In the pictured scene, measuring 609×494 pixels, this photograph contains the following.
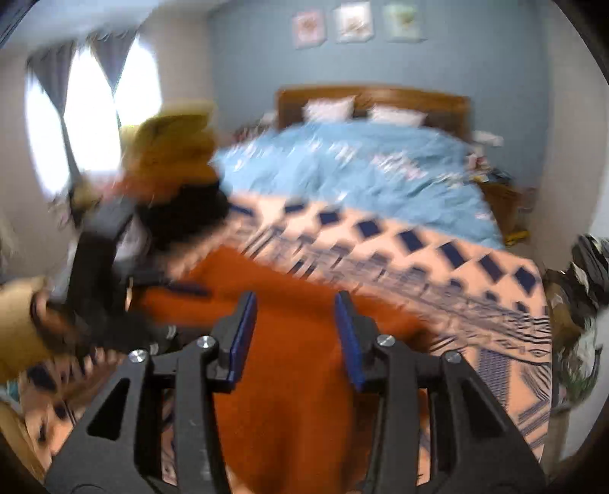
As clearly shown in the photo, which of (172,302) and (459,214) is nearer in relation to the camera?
(172,302)

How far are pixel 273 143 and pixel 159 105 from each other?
1.615 metres

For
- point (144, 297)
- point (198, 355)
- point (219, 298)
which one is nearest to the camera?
point (198, 355)

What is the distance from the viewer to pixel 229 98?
2.455m

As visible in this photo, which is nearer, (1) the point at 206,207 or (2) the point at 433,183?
(1) the point at 206,207

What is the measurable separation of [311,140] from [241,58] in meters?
1.711

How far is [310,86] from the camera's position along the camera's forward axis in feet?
6.268

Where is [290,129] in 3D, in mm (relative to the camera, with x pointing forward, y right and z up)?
(1725, -33, 870)

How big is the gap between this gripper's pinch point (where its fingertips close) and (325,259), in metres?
0.238

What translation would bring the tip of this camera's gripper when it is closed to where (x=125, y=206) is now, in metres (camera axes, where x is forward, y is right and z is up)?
(0.010, -0.127, 0.060)

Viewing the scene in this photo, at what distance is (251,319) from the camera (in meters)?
0.100

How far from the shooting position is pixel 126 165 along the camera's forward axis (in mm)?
402

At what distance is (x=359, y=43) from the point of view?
4.712 feet

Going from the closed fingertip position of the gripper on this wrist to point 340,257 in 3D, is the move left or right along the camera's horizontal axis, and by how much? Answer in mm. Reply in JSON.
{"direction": "right", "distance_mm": 71}

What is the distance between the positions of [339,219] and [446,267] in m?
0.223

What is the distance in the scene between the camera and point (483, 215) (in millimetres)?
618

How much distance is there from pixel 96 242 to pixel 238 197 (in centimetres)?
51.2

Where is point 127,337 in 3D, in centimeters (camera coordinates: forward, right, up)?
(12.3, -11.8, -7.0)

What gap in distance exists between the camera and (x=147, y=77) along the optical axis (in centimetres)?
170.7

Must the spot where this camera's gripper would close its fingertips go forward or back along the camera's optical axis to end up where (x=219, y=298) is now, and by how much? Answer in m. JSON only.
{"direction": "forward", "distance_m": 0.092}

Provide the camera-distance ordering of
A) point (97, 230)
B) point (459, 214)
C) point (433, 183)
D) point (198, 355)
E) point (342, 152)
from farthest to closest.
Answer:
point (342, 152), point (433, 183), point (459, 214), point (97, 230), point (198, 355)

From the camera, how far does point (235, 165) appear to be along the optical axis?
1.091 meters

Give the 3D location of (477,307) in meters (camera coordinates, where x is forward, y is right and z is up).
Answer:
(0.247, 0.258, -0.098)

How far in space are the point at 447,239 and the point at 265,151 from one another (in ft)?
4.020

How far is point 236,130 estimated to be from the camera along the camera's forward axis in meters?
2.457

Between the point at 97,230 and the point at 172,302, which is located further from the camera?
the point at 172,302

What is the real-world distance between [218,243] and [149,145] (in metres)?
0.231
